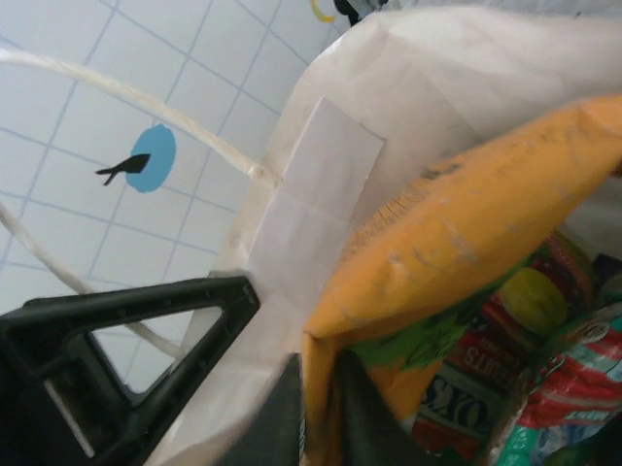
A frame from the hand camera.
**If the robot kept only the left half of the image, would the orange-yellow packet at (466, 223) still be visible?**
No.

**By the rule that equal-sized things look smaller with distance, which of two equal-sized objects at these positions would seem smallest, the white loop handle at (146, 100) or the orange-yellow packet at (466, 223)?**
The white loop handle.

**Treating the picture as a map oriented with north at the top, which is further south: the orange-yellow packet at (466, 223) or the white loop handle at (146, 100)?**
The orange-yellow packet.

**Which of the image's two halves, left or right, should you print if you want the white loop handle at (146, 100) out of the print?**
Right.

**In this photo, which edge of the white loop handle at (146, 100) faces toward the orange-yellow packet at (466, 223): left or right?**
Right.

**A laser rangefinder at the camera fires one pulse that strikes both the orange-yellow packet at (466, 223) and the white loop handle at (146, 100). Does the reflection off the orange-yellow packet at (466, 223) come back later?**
No.

